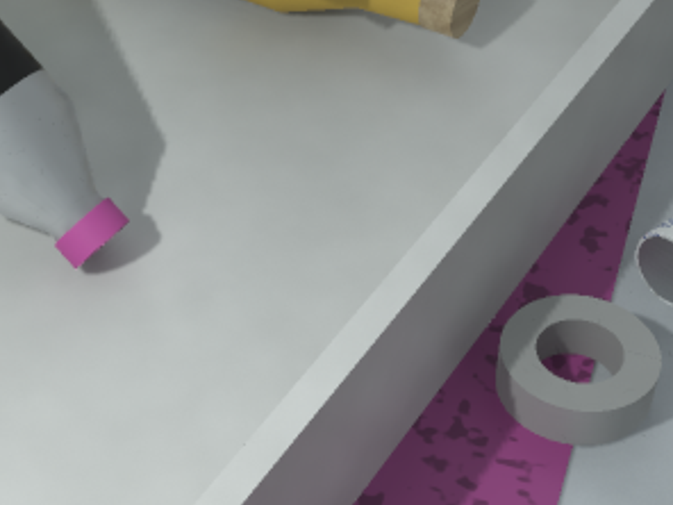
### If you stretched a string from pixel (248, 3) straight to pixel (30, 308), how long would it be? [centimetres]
Around 23.3 centimetres

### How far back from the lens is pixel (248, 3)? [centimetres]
Around 71.2 centimetres

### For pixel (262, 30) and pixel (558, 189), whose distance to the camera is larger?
Pixel (262, 30)

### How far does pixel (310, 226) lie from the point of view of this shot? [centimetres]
Around 59.0 centimetres

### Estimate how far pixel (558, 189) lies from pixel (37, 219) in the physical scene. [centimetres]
Around 21.0 centimetres

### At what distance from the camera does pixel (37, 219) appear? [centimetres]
Around 54.9 centimetres

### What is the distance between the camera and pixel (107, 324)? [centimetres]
Around 54.7 centimetres

